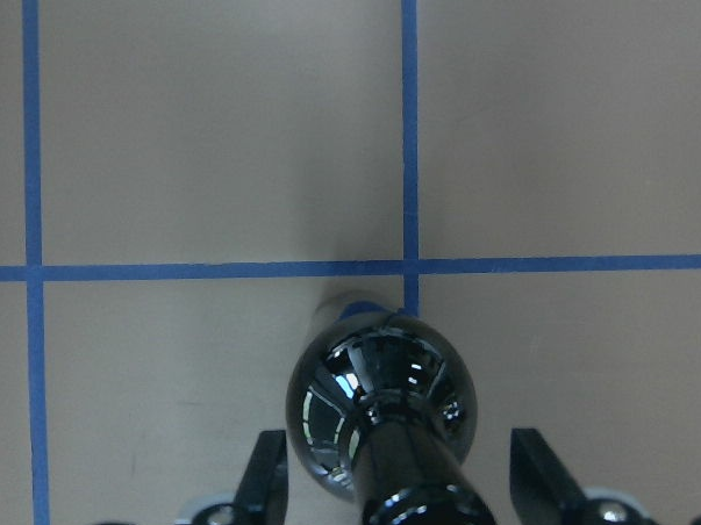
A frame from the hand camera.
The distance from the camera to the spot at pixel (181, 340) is 34.8 centimeters.
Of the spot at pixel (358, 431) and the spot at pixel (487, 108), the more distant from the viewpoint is the spot at pixel (487, 108).
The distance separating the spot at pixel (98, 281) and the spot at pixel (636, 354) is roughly 35.9 centimeters.
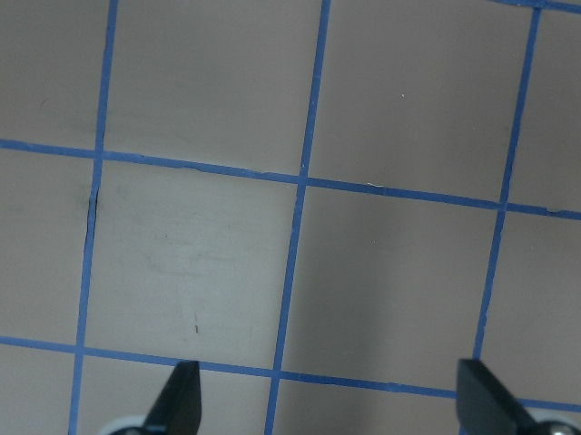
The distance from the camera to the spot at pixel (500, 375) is 51.8 centimeters.
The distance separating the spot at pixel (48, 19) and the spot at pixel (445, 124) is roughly 47.5 centimeters.
